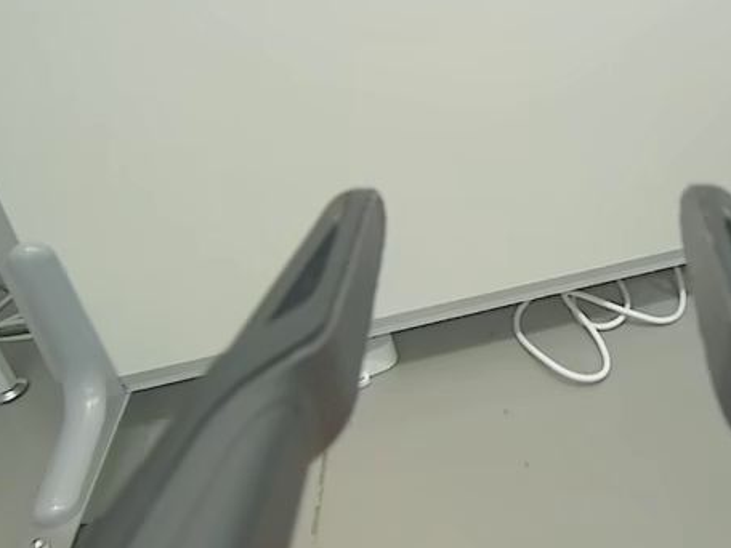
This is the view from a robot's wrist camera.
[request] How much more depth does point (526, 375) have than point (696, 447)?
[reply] 5.3 in
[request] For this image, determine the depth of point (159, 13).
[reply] 26.1 in
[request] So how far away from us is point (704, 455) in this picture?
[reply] 27.0 in
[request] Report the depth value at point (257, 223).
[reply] 30.6 in
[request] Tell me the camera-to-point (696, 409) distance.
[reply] 28.8 in
